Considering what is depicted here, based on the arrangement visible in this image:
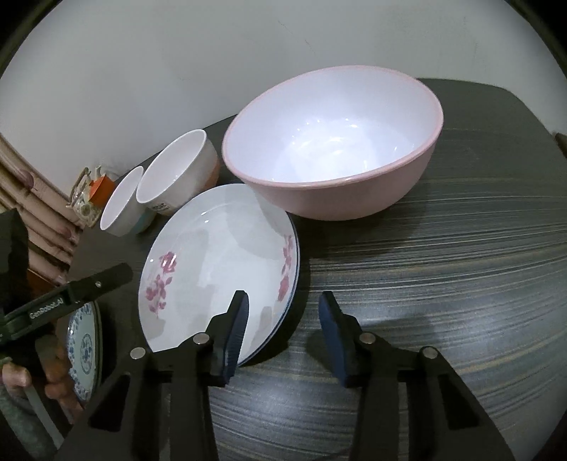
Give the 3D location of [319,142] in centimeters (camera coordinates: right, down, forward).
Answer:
(3.4, -9.4, 19.1)

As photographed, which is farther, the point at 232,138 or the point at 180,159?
the point at 180,159

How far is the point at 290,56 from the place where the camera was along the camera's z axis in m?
0.249

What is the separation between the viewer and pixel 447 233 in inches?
5.30

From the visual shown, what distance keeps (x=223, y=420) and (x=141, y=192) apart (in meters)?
0.268

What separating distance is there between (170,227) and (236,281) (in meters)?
0.106

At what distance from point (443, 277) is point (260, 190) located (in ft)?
0.447

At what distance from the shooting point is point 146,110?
1.107 ft

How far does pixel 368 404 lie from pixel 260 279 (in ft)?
0.441

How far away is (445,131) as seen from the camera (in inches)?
6.85

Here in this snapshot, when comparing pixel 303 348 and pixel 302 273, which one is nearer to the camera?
pixel 303 348

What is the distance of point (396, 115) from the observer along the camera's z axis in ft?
0.465

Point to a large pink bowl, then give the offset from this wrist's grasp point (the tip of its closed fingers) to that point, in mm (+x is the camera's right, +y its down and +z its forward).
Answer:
(329, 149), offset (42, -123, 61)

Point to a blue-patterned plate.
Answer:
[83,350]

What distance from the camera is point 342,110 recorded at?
0.175m

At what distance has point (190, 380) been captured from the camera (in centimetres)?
5.4

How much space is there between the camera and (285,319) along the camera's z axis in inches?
6.11

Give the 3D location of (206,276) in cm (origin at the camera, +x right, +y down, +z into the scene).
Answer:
(-7.3, 3.3, 19.7)
